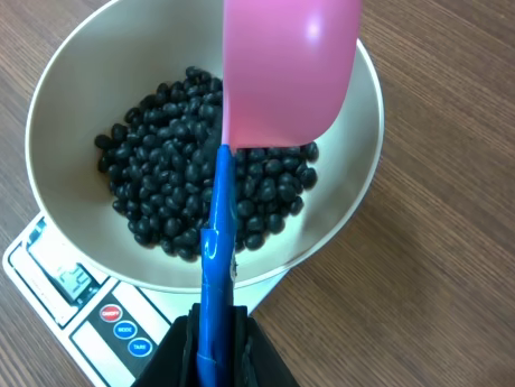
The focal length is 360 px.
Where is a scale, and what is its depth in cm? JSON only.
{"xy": [108, 319], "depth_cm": 22.9}
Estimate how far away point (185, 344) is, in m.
0.07
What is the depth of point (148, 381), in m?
0.06
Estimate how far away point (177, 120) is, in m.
0.22
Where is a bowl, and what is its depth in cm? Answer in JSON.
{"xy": [143, 38], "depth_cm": 21.6}
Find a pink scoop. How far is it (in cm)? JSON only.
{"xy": [290, 37], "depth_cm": 9.8}
